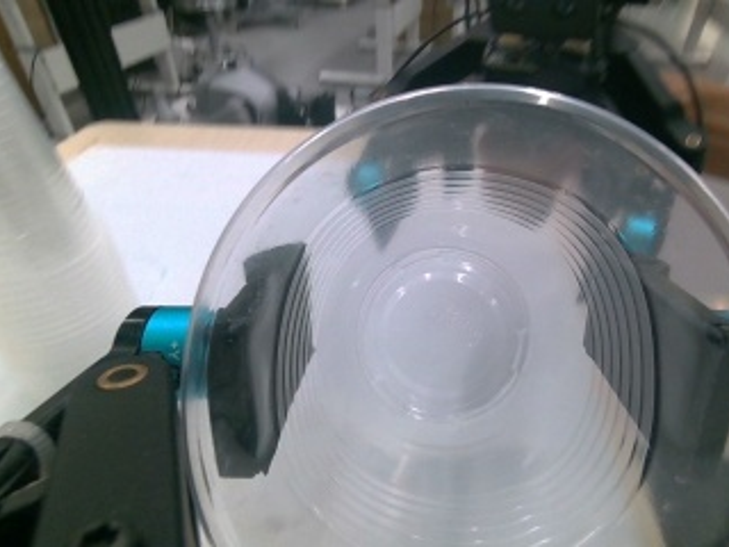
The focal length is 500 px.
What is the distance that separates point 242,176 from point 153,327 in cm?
44.9

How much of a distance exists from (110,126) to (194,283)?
38.9 centimetres

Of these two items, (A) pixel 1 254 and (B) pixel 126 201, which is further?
(B) pixel 126 201

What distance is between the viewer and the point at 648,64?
198 mm

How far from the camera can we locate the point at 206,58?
117.07 inches

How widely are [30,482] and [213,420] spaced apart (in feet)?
0.076

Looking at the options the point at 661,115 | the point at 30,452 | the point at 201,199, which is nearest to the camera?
the point at 30,452

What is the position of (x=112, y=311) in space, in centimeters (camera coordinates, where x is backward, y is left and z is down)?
(-27.6, 13.4, 2.0)

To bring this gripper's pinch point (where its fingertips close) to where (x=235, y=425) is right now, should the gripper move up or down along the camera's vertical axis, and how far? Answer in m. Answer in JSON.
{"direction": "down", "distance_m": 0.017}

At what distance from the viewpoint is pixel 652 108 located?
19.0 cm

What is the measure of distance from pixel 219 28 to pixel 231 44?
0.384 feet

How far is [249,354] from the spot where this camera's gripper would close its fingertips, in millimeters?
47

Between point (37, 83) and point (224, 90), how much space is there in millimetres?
684

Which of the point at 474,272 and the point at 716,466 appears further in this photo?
the point at 474,272

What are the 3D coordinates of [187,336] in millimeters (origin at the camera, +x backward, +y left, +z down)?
(-82, 28, 10)

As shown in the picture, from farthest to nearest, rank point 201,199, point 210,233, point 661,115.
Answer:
point 201,199 > point 210,233 > point 661,115

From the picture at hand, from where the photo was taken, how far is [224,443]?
8.1cm

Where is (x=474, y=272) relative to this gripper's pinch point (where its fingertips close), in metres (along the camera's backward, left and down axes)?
(0.014, -0.003, -0.008)

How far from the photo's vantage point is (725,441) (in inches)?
2.75

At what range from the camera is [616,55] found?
19.9cm

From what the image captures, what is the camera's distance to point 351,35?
3.658m

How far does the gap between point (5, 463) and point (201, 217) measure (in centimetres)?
40.2

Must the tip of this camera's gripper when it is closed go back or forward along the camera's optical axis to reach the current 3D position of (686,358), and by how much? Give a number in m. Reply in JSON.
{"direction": "back", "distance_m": 0.037}

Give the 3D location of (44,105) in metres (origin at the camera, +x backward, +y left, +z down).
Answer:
(-2.026, 1.242, -0.653)

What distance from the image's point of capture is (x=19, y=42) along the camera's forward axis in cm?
191.5

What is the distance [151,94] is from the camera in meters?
2.516
